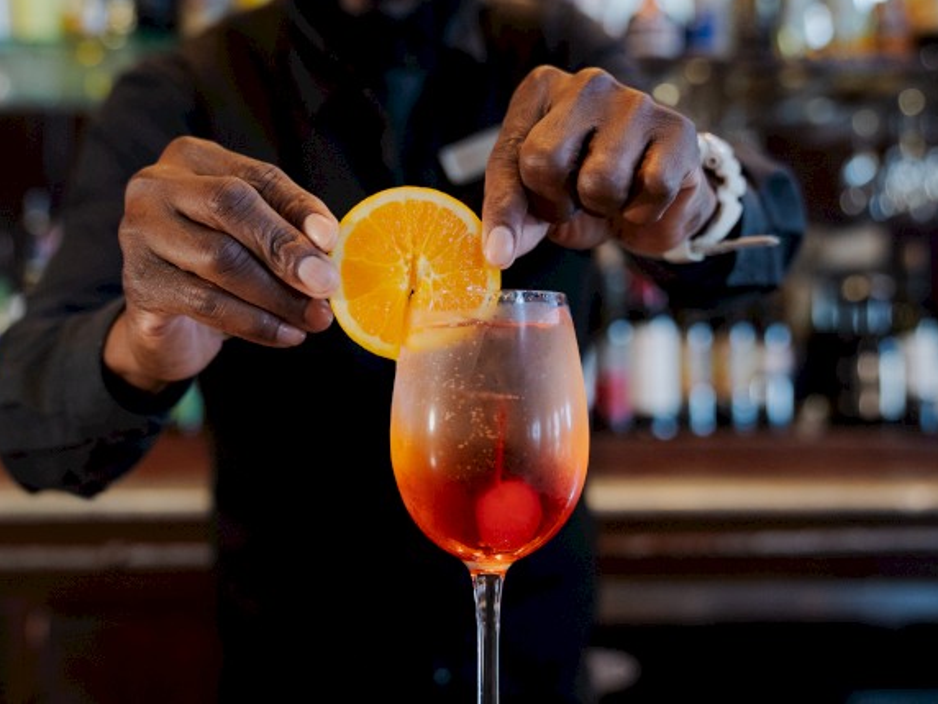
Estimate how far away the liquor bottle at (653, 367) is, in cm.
254.3
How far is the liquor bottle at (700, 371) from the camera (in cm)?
260.4
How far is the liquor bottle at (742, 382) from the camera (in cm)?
259.8
